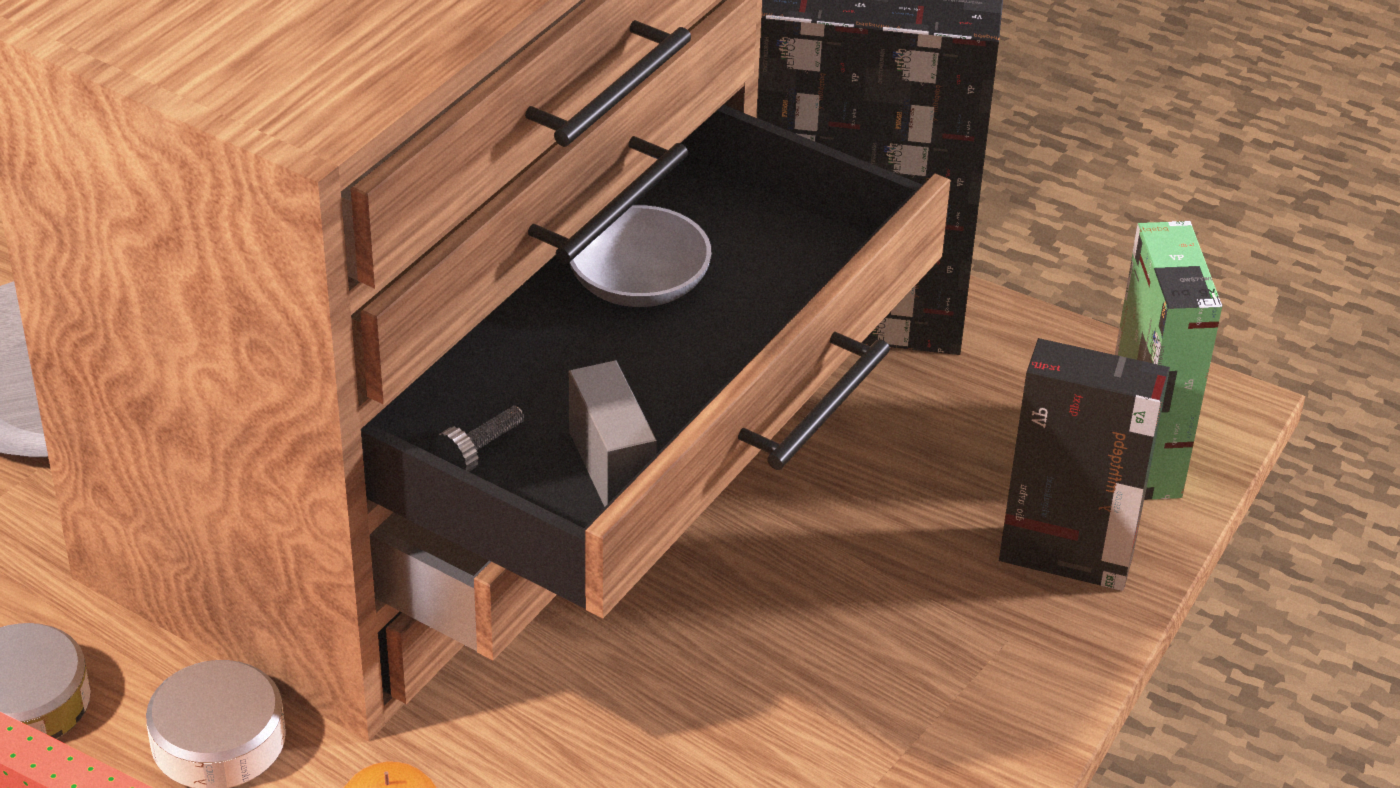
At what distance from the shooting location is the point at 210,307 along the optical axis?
4.913ft

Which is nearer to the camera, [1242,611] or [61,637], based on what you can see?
[61,637]

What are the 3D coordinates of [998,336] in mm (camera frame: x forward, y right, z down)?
(1989, 227, -44)

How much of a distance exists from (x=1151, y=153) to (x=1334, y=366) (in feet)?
1.492

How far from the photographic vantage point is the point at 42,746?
100.7 centimetres

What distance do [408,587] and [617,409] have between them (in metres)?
0.176

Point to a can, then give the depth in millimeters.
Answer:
[216,724], 1639 millimeters

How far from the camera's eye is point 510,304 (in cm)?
170.3

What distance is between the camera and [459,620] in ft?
5.215

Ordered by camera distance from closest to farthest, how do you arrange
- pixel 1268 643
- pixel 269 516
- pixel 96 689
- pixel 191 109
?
pixel 191 109, pixel 269 516, pixel 96 689, pixel 1268 643

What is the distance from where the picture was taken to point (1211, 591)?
2888mm

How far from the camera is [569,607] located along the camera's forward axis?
1.769 meters

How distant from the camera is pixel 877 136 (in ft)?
6.060

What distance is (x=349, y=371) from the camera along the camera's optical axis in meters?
1.478

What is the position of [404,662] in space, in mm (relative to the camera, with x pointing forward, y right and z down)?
(1651, -186, 169)

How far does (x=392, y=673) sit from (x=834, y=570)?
32.4 centimetres

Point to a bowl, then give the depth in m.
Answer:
(644, 258), 1.735 m

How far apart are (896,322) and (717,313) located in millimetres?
290

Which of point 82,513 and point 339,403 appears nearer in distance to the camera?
point 339,403
